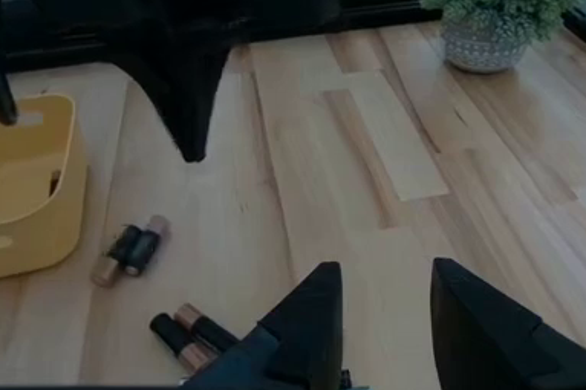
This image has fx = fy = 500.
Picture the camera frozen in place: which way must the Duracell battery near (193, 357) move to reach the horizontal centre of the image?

right

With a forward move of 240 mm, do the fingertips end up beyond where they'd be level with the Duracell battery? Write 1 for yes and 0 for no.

1

